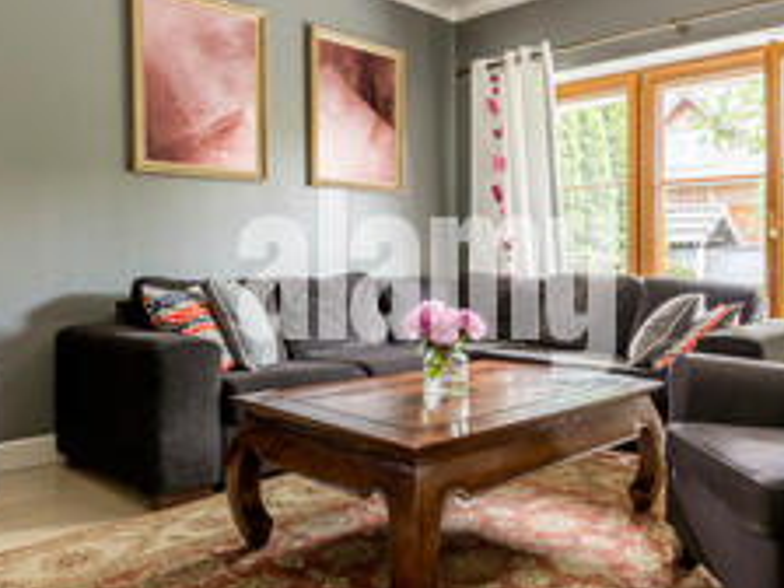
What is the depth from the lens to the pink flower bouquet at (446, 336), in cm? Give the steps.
Edge pixels: (407, 327), (487, 327)
Real size across the view: about 25.0 cm
Size in pixels = 487 - 407 = 80 px
Focal length: about 740 px
Depth = focal length * real size / size in pixels = 740 * 25.0 / 80 = 231.2 cm
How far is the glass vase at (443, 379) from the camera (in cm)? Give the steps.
Edge pixels: (436, 350), (436, 407)
Real size across the view: about 18.2 cm
Size in pixels = 407 - 350 = 57 px
Depth = focal length * real size / size in pixels = 740 * 18.2 / 57 = 236.3 cm
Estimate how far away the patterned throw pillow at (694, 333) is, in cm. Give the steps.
Edge pixels: (650, 366), (739, 305)
Real size across the view: about 46.3 cm
Size in pixels = sqrt((739 - 650)^2 + (366 - 305)^2) = 108 px
Depth = focal length * real size / size in pixels = 740 * 46.3 / 108 = 317.2 cm
